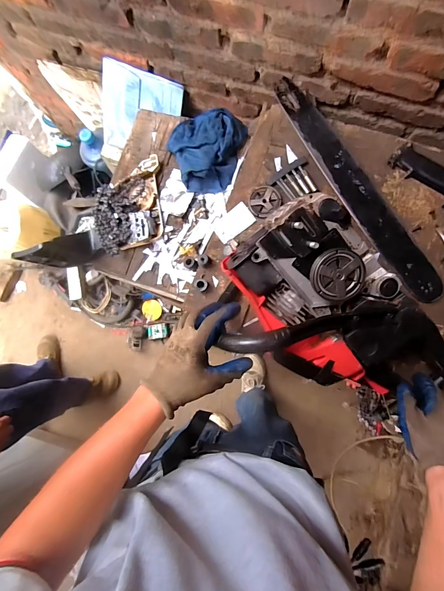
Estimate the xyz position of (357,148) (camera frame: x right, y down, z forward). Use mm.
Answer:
(268, -292, 591)

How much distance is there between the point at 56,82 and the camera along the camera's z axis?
1.076 m

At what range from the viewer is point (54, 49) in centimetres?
95.8

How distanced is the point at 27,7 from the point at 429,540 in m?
1.433

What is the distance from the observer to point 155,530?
0.293m

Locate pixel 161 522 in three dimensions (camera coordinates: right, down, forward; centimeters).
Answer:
(-6.2, 23.4, 30.8)

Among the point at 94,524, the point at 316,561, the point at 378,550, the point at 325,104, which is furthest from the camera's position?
the point at 378,550

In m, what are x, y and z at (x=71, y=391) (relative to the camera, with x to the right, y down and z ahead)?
(-0.631, 0.400, 1.249)

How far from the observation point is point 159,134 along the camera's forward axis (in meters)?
0.665

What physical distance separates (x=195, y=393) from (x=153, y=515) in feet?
0.440

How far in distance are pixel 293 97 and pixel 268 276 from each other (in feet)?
1.457

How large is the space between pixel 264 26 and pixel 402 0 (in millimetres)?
268

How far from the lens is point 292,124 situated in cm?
62.3

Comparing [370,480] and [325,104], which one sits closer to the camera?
[325,104]

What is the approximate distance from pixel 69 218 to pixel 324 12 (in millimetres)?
1219

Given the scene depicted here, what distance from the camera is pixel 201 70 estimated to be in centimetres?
82.4

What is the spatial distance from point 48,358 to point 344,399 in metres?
1.405

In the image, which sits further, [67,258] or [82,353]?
[82,353]

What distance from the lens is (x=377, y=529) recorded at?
1.201m

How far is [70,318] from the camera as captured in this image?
4.989ft

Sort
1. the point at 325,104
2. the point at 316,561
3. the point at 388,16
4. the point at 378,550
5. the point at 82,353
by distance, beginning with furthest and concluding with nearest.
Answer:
1. the point at 82,353
2. the point at 378,550
3. the point at 325,104
4. the point at 388,16
5. the point at 316,561

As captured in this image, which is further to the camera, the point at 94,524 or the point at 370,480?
the point at 370,480

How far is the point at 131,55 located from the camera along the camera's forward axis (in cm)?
86.4
